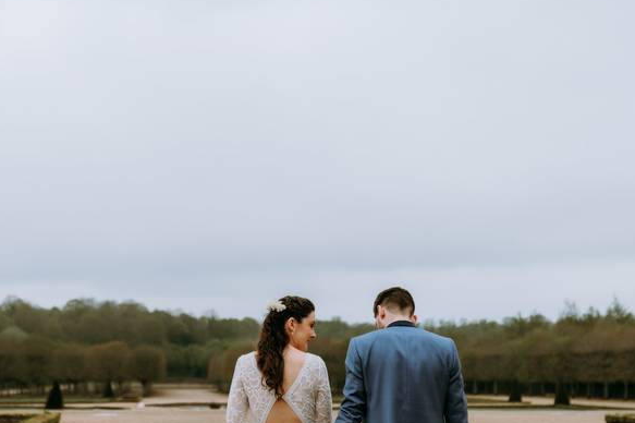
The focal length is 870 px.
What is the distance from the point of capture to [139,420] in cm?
2707

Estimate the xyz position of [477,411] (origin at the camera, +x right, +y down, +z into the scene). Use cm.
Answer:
(621, 780, 3421)

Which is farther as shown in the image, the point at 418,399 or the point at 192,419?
the point at 192,419

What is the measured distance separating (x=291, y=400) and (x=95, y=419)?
81.3 ft

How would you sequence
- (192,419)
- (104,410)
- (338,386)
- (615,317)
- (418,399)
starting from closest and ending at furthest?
(418,399) < (192,419) < (104,410) < (338,386) < (615,317)

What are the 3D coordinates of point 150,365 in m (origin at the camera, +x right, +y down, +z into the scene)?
(-10.76, 9.97, 55.34)

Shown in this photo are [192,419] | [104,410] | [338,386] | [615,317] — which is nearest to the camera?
[192,419]

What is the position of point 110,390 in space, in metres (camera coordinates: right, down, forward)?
(-12.70, 11.02, 52.43)

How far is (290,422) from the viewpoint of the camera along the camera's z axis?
4.81 m

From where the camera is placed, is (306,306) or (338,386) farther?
(338,386)

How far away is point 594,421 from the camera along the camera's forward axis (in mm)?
27437

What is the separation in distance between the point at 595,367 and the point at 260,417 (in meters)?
46.8

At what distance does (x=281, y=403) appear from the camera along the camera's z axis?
189 inches

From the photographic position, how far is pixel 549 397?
54.0 m

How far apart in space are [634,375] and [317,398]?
45.7 metres

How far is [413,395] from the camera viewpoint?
4162 mm

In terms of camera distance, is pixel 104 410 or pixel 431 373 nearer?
pixel 431 373

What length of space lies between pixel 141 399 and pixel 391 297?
157ft

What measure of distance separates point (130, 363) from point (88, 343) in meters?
25.6

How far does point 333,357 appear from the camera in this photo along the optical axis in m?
50.8

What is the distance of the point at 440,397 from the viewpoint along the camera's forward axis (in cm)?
421

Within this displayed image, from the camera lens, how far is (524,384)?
203ft

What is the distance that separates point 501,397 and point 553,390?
25.3ft
